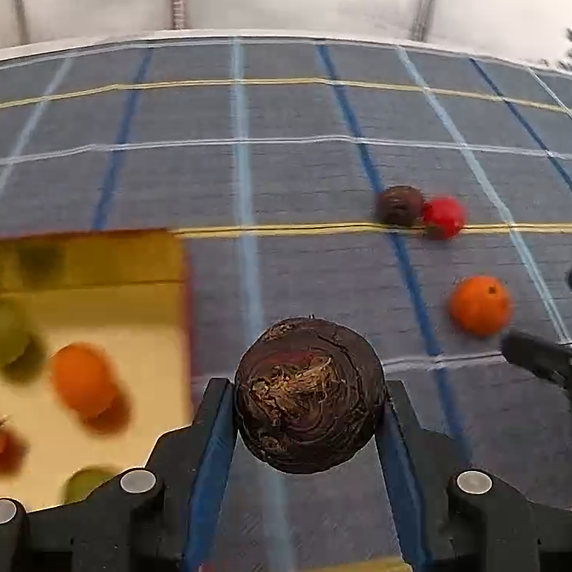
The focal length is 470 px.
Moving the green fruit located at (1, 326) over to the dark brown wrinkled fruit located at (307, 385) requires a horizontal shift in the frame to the right.
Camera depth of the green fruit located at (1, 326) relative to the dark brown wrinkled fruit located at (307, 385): farther.
